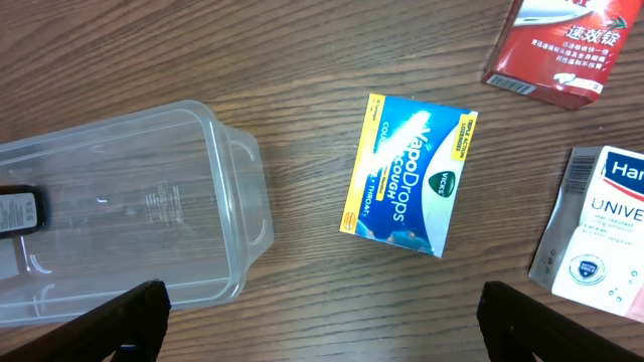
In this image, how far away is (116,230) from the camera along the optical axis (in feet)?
1.108

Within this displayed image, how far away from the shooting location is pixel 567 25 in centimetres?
22.1

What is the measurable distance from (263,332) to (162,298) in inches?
9.57

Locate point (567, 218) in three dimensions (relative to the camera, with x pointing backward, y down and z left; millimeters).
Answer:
(-231, 28, -177)

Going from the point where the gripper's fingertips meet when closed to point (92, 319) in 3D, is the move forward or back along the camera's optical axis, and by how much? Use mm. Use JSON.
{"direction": "back", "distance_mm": 26}

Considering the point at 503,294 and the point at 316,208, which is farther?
the point at 316,208

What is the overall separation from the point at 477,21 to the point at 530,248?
187 millimetres

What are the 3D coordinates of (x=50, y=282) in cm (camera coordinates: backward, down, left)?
(-35.8, 11.4, 29.8)

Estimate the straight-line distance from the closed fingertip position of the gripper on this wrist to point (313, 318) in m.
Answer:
0.223

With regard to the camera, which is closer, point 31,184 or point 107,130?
point 107,130

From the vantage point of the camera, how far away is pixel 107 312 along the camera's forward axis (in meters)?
0.072

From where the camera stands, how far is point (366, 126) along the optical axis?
25.4cm

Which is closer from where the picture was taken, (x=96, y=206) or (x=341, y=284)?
(x=341, y=284)

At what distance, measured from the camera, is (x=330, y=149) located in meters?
0.289

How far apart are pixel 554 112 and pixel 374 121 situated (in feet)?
0.458

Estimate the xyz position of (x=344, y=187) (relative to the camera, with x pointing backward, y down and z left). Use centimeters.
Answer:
(-28.8, 0.7, -2.2)

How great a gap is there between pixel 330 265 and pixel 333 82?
0.162 meters

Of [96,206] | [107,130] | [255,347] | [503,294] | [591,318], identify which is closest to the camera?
[503,294]

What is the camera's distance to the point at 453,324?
273mm

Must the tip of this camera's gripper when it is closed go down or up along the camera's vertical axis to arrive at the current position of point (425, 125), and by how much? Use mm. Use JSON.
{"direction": "up", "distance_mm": 76}

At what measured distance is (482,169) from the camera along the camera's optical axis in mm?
263

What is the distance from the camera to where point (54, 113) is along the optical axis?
0.348m

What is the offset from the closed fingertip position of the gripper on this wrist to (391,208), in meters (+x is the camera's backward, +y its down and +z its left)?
(-0.157, -0.012, -0.056)

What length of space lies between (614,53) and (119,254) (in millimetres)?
452

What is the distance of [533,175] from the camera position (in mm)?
255

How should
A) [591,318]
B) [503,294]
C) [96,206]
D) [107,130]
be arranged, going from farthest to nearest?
[96,206]
[591,318]
[107,130]
[503,294]

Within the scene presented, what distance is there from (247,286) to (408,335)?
0.499ft
